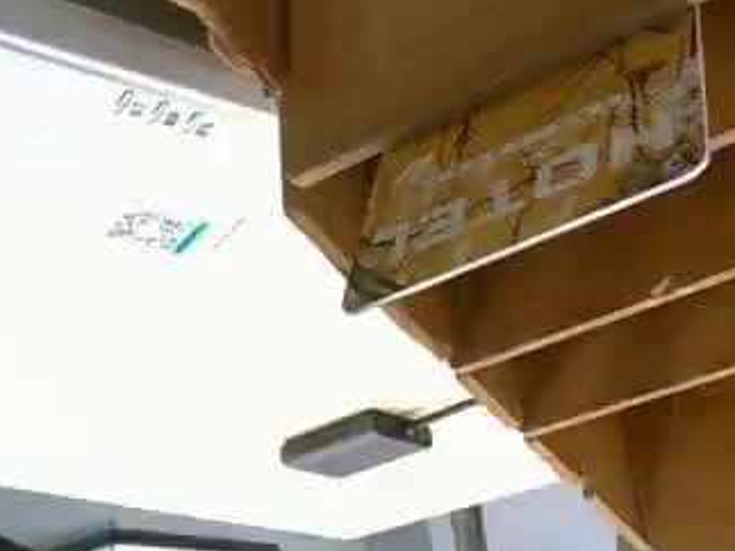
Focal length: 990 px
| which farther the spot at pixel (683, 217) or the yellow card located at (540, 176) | the spot at pixel (683, 217) |
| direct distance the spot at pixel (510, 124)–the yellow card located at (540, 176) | 2 cm |
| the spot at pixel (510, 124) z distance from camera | 15 cm |
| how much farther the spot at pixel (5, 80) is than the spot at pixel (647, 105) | 10 cm |
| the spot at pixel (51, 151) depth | 25 cm |
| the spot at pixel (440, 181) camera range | 15 cm |
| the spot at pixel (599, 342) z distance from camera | 21 cm |
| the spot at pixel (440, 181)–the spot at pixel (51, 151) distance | 14 cm |
